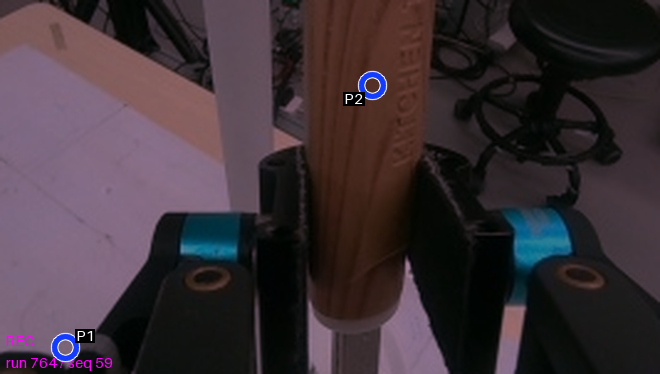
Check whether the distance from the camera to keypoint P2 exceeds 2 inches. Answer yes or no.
yes
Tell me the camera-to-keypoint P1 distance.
Its depth is about 16.0 inches.
